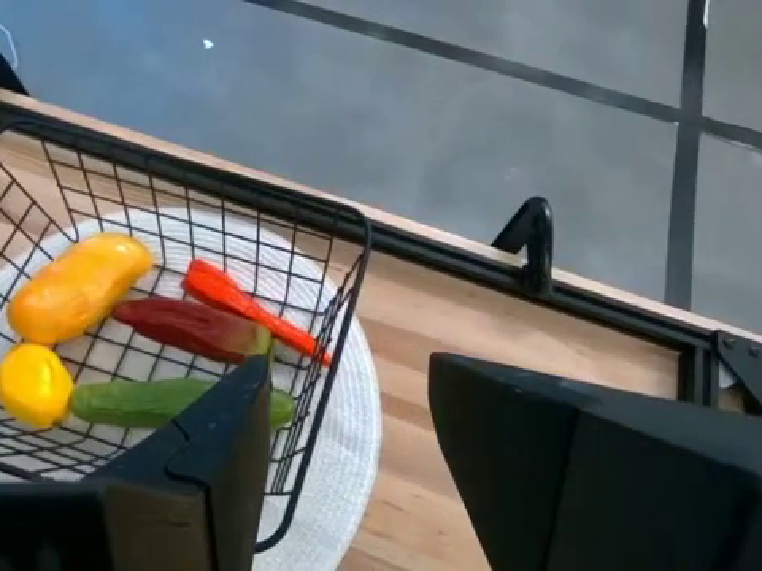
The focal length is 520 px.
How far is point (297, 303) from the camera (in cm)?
45.7
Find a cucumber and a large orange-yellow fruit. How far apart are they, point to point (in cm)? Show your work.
Cucumber: pixel (121, 403), depth ≈ 37.6 cm
Large orange-yellow fruit: pixel (67, 298), depth ≈ 39.6 cm
Offset in the image plane ≈ 9.1 cm
Depth offset = 39.6 − 37.6 = 2.0 cm
Straight-line distance = √(offset in the image plane² + depth offset²) = √(9.1² + 2.0²) = 9.3 cm
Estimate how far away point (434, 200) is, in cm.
155.4
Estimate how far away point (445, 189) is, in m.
1.57
